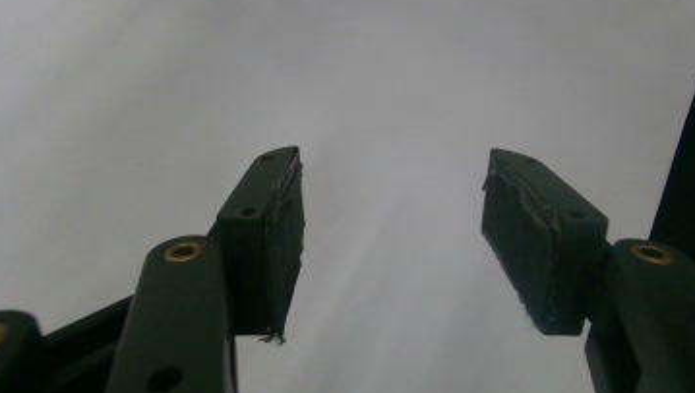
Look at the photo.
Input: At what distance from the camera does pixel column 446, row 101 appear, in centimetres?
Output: around 21.7 centimetres
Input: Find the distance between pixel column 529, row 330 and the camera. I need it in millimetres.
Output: around 184 millimetres
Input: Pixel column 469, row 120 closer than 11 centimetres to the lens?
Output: no
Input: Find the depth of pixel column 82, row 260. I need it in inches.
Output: around 6.9 inches
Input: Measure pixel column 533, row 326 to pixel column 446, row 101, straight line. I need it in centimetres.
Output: around 11.7 centimetres
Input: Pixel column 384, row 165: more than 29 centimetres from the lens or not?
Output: no
